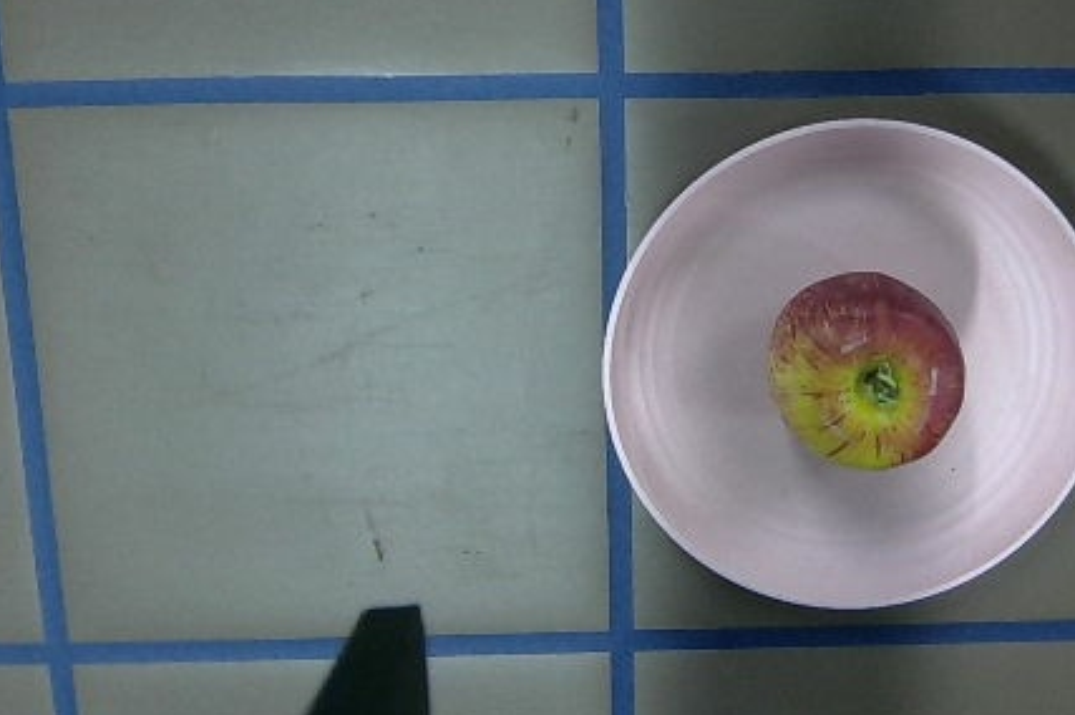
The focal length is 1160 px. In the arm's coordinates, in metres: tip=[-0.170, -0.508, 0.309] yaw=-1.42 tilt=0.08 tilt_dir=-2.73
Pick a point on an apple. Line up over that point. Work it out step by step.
Apple: at (864, 358)
Where the gripper would land: (700, 219)
Gap right in the image ~ 0.056 m
Gap up in the image ~ -0.040 m
Image right, in the arm's axes = (cos(yaw), sin(yaw)) = (cos(-1.42), sin(-1.42)) = (0.150, -0.989)
Image up, in the arm's axes = (-sin(yaw), cos(yaw)) = (0.989, 0.150)
Move = gap right * image right + gap up * image up = 0.056 * (0.150, -0.989) + (-0.040) * (0.989, 0.150) = (-0.031, -0.061) m
Goal = tip + move = (-0.170, -0.508) + (-0.031, -0.061) = (-0.201, -0.569) m
Length of the move = sqrt((-0.031)**2 + (-0.061)**2) = 0.068 m
Lined up before the move (within 0.02 m)? 0.068 >= 0.02, so no
